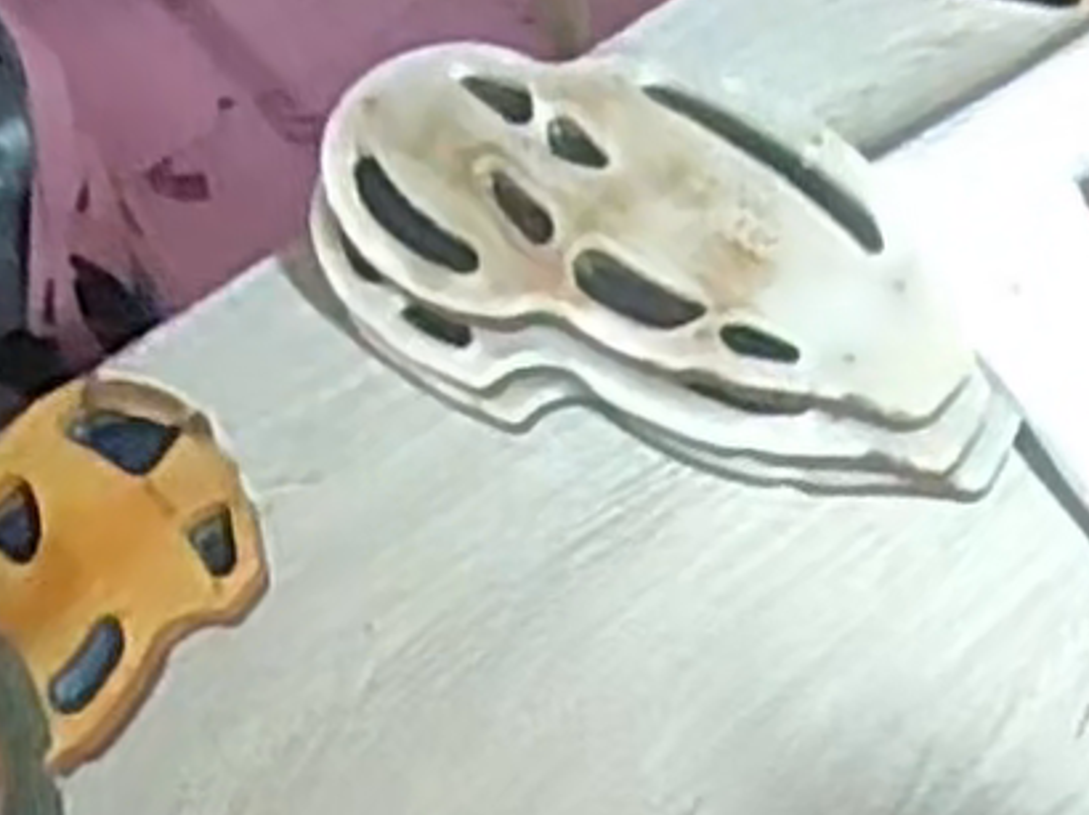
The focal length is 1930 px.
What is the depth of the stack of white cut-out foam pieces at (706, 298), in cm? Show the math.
Opposite edges: (312, 257), (1015, 409)
True size ≈ 25.1 cm
Size in pixels = sqrt((1015 - 312)^2 + (409 - 257)^2) = 719 px
Depth = focal length * true size / size in pixels = 1930 * 25.1 / 719 = 67.4 cm
